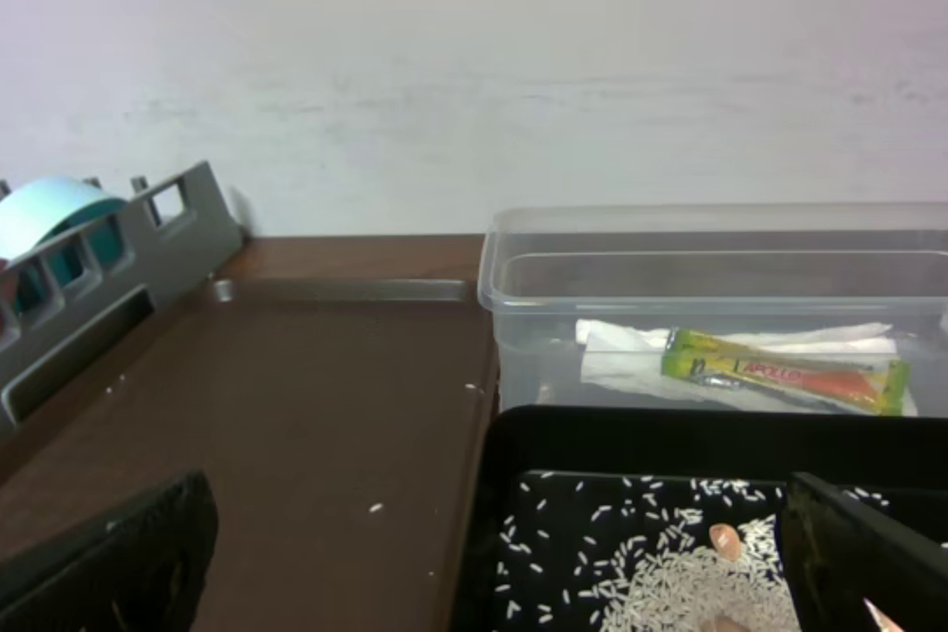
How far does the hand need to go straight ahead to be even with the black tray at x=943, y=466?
approx. 15.9 centimeters
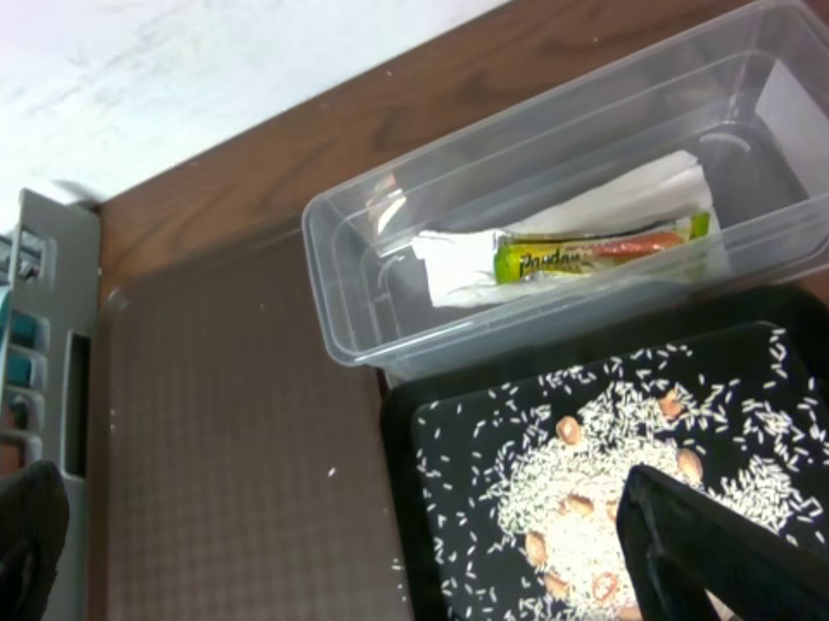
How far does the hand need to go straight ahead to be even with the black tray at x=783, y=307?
approx. 23.7 centimeters
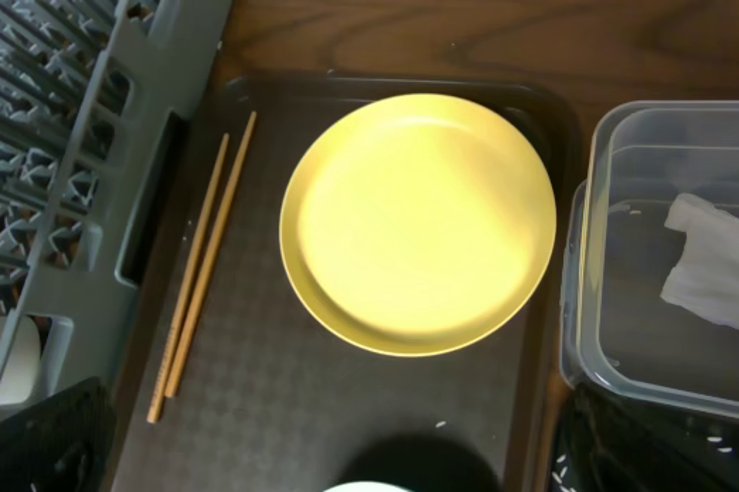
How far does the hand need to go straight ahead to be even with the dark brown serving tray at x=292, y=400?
approx. 17.9 centimeters
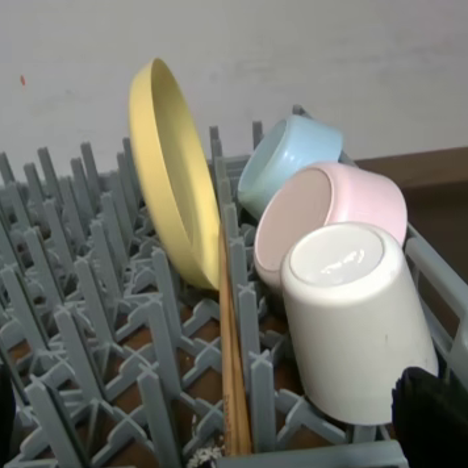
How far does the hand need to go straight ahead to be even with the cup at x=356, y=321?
approx. 8.0 centimeters
